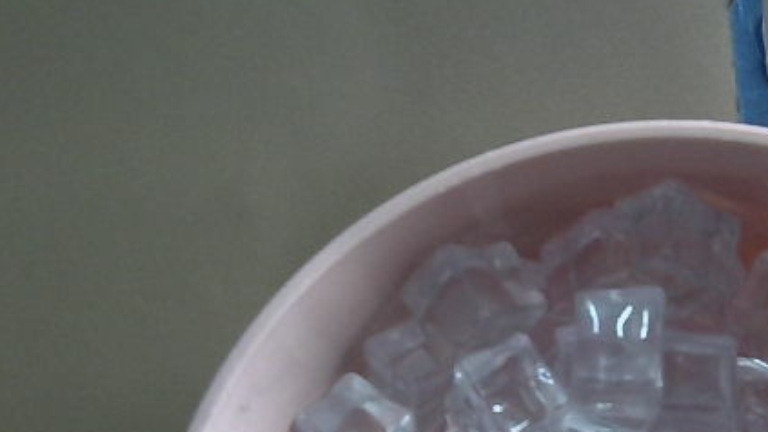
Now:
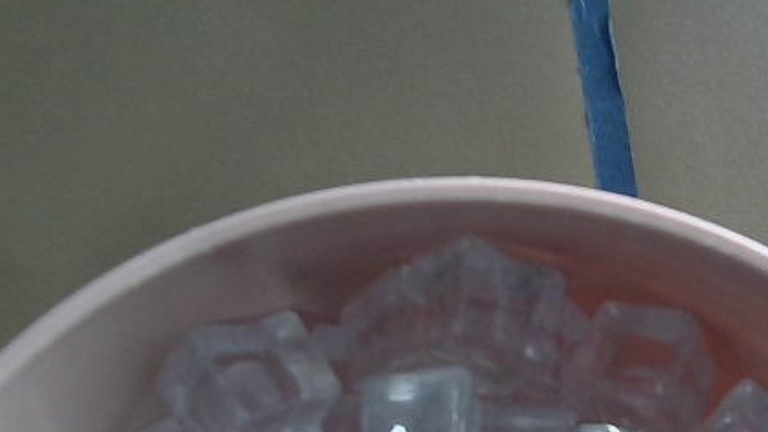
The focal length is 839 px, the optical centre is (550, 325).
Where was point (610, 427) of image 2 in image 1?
[758, 360]
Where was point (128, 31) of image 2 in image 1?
[354, 17]
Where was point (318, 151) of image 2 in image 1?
[506, 124]
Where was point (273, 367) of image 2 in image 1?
[496, 284]
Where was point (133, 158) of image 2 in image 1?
[351, 123]
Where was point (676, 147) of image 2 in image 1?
out of view
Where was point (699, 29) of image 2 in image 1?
out of view
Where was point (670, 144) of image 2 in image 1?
out of view
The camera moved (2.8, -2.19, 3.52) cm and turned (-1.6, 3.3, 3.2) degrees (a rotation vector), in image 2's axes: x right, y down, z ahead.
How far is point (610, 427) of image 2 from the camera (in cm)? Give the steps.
Same point in image 1: (758, 360)
Lens distortion: small
Corrected for the turn = (758, 360) rotated by (1.6, -3.3, -3.2) degrees = (708, 326)
Parallax in y = 326 − 427 = -101 px
Pixels from centre = 326 − 325 = 1 px
Depth = (focal length × move down − pixels from centre × move ahead) ÷ parallax = (839 × (-2.19) − 1 × 3.52) ÷ (-101) = (-1837.41 − 3.52) ÷ (-101) = -1840.93 ÷ (-101) = 18.2 cm
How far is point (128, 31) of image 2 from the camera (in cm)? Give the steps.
Same point in image 1: (354, 17)
Lens distortion: small
Corrected for the turn = (354, 17) rotated by (1.6, -3.3, -3.2) degrees = (282, -2)
Parallax in x = 282 − 128 = 154 px
Pixels from centre = 282 − 550 = -268 px
Depth = (focal length × move right − pixels from centre × move ahead) ÷ parallax = (839 × 2.8 − (-268) × 3.52) ÷ 154 = (2349.2 − (-943.36)) ÷ 154 = 3292.56 ÷ 154 = 21.4 cm
